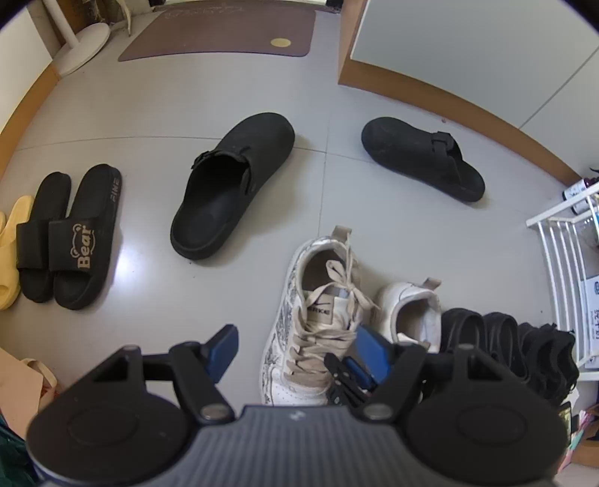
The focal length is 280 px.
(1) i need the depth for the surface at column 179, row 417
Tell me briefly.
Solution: Close to 0.057 m.
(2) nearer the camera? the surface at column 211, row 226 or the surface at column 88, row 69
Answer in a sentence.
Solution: The surface at column 211, row 226 is in front.
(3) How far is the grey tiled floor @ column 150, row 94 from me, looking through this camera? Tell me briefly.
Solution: Approximately 0.528 m.
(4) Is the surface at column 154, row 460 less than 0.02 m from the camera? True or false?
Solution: False.
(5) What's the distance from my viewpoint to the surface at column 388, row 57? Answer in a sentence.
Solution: It's about 0.452 m away.
